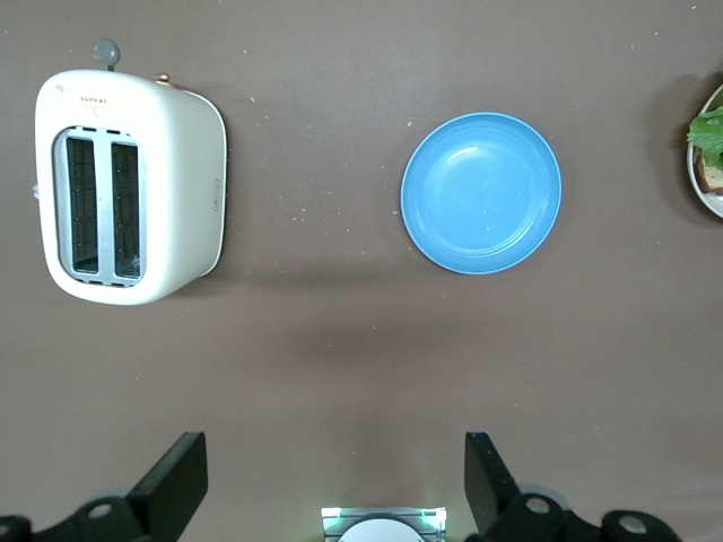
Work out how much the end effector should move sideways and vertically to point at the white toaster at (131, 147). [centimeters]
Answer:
Lining up the fingers on the white toaster means moving them 22.1 cm to the left and 16.5 cm up.
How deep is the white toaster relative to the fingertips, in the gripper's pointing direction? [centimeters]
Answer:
Looking down the gripper's axis, the fingertips are behind the white toaster by 28.0 cm.
